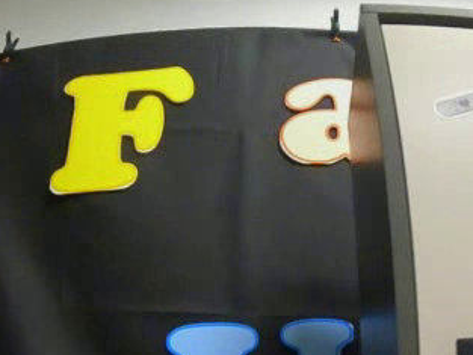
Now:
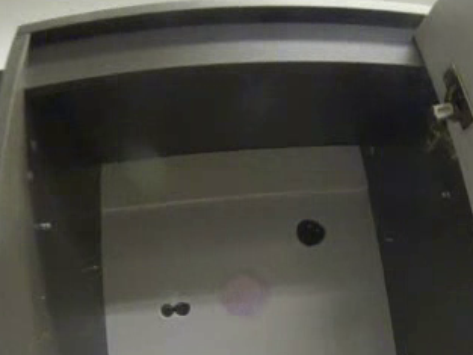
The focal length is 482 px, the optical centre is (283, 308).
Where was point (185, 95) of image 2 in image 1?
out of view
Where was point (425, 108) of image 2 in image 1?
out of view
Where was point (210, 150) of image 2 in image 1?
hidden
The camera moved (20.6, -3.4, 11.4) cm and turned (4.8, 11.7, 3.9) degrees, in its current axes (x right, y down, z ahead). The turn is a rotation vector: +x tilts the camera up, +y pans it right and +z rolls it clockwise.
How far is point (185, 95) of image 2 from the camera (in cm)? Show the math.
Match in image 1: out of view, so can't triangulate
Depth ≈ 41.3 cm
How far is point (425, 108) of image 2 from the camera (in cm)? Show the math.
Match in image 1: out of view, so can't triangulate
Depth ≈ 39.8 cm
